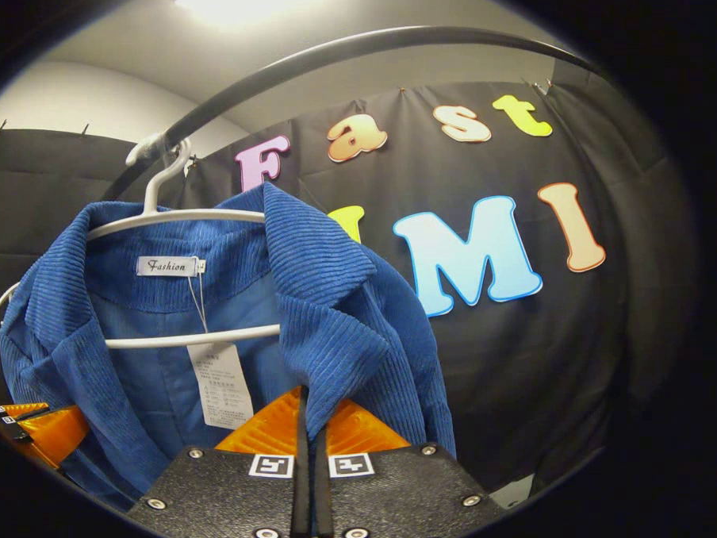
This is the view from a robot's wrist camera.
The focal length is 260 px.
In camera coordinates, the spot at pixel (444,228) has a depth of 68.8 centimetres.
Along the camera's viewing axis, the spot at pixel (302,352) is 13.0 centimetres out.
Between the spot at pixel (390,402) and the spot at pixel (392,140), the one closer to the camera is the spot at pixel (390,402).
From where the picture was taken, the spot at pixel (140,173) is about 15.9 centimetres away.
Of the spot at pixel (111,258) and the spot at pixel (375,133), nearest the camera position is the spot at pixel (111,258).
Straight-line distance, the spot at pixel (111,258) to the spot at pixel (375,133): 95.6 centimetres.
